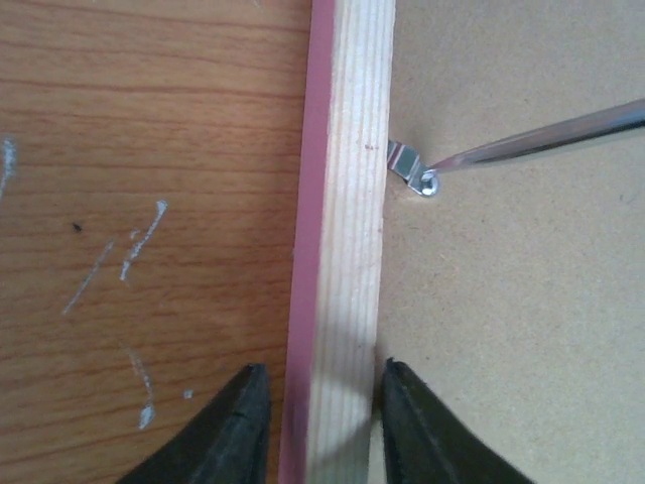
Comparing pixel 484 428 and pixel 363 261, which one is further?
pixel 484 428

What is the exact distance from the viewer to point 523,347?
0.122 metres

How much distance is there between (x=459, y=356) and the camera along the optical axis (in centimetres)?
11.4

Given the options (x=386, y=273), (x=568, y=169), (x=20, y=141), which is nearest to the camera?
(x=20, y=141)

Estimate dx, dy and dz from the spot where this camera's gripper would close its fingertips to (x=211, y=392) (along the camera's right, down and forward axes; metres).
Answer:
(-0.028, 0.001, 0.000)

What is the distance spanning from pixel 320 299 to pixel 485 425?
7.2 centimetres

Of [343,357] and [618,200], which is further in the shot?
[618,200]

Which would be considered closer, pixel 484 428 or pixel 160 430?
pixel 160 430

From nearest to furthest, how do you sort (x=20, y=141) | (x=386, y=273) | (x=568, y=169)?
(x=20, y=141)
(x=386, y=273)
(x=568, y=169)

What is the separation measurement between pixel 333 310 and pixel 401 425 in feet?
0.086

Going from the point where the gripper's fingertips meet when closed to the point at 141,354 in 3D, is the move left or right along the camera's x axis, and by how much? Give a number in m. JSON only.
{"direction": "left", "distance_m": 0.042}

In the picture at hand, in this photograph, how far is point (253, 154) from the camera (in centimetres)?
10.1

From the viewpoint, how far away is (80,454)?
0.280 ft

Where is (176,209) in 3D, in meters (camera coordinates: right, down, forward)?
(-0.034, -0.008, 0.094)

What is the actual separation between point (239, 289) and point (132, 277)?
2.5 centimetres

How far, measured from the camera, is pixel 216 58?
9.8 centimetres

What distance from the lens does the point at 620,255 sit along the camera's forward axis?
0.134 m

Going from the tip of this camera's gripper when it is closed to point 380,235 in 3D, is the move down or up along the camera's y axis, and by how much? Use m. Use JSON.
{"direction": "up", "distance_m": 0.037}

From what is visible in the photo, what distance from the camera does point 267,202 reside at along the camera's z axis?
102 mm

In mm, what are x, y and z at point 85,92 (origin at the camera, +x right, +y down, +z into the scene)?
(-53, -34, 88)

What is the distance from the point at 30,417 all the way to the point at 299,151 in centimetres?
8.6

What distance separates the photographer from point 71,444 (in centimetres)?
8.5

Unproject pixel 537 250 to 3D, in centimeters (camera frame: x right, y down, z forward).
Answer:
(6.9, 0.2, 12.4)

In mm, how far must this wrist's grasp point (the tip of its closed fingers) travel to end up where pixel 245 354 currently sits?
21

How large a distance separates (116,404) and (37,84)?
73mm

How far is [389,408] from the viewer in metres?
0.085

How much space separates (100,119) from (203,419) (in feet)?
0.227
